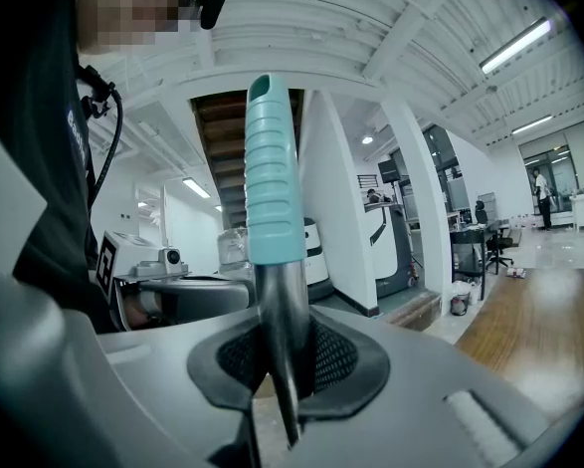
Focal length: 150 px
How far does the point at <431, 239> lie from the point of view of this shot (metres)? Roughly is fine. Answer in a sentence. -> The camera is 1.2 m from the point at <431, 239>.
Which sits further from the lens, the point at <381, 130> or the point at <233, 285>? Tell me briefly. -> The point at <381, 130>, by depth.
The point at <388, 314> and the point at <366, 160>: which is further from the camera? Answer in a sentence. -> The point at <366, 160> lies farther out.
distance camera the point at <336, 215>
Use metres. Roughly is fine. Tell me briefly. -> 1.5 m, roughly.
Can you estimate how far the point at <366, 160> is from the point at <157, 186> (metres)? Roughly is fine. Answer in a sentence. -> They're about 9.5 m apart.
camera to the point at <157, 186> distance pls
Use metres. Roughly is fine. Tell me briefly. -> Maybe 2.2 m.
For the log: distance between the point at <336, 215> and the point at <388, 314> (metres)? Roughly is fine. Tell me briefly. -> Straight line: 1.1 m.
